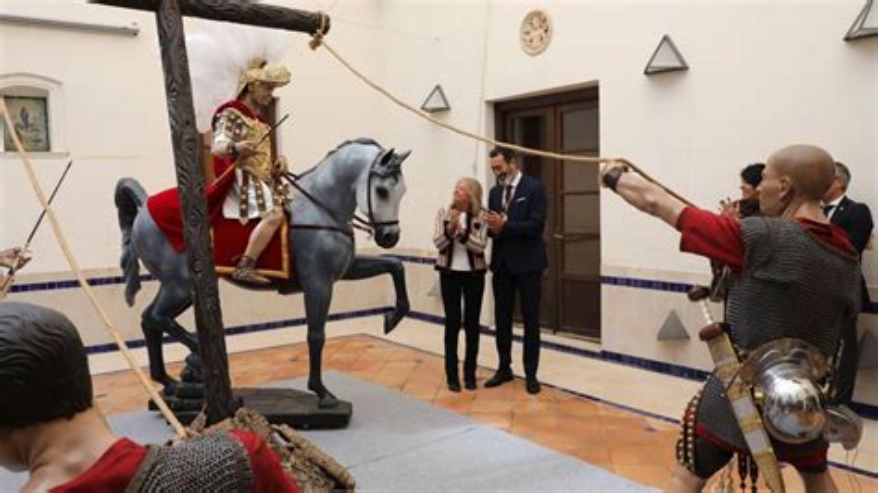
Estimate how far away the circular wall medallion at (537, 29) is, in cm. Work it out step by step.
Opposite edges: (535, 9), (535, 56)
Physical span ~ 39.6 cm
Span in the image = 56 - 9 = 47 px
Focal length ~ 680 px
Distance = focal length * physical span / span in the image = 680 * 39.6 / 47 = 572.9 cm
